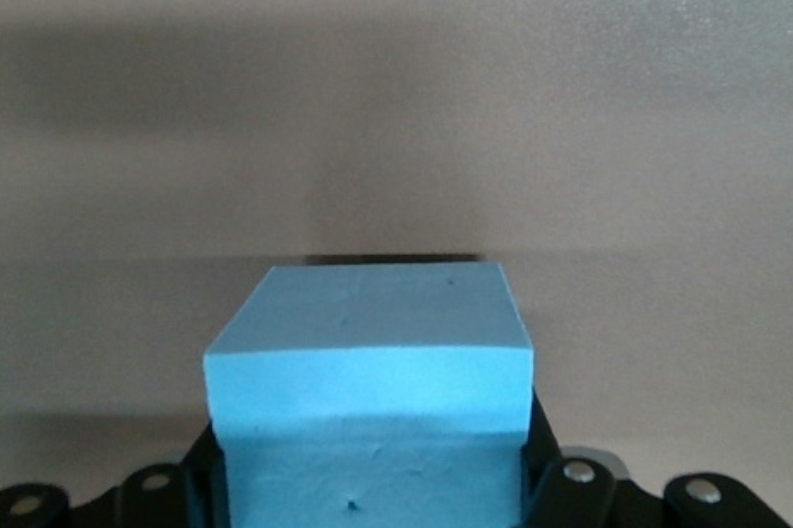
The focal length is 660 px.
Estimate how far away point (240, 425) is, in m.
0.12
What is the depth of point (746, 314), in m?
0.19
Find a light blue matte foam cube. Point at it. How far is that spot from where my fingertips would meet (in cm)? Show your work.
Where the fingertips would meet: at (383, 408), depth ≈ 16.4 cm
Light blue matte foam cube: at (372, 386), depth ≈ 12.0 cm
Forward = object depth − fingertip depth = 12.0 − 16.4 = -4.4 cm
Right of the fingertips ≈ 0.1 cm
Down from the fingertips ≈ -2.0 cm
Total distance = √(forward² + right² + down²) = √((-4.4)² + 0.1² + (-2.0)²) = 4.8 cm
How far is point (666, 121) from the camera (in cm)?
17.4
